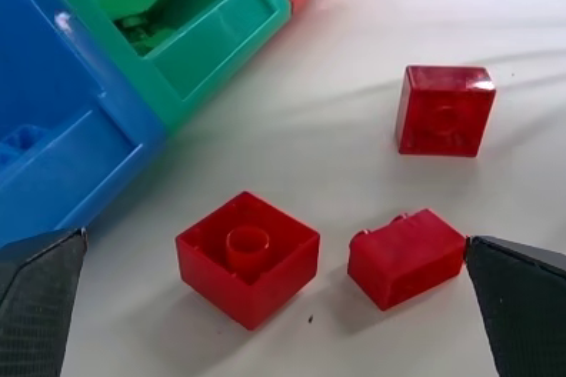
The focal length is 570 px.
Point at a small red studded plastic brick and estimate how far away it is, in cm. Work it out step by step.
Position in the image: (247, 256)
Edges: (203, 218), (295, 293)
Span in the image = √((295 − 203)² + (293 − 218)²) = 119 px
True span ≈ 3.7 cm
Depth = focal length × true span / span in the image = 570 × 3.7 / 119 = 17.7 cm
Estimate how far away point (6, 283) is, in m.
0.073
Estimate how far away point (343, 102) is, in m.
0.269
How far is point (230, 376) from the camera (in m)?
0.164
